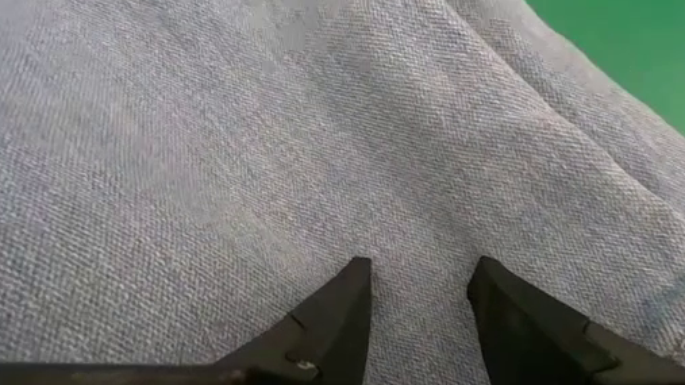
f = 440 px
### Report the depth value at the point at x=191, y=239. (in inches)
4.3 in

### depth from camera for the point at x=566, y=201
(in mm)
109 mm

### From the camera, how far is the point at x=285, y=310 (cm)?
10.5 cm

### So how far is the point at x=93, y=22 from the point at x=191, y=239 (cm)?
7.2 cm

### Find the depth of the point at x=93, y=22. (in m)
0.130 m

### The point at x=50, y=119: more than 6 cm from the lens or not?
yes

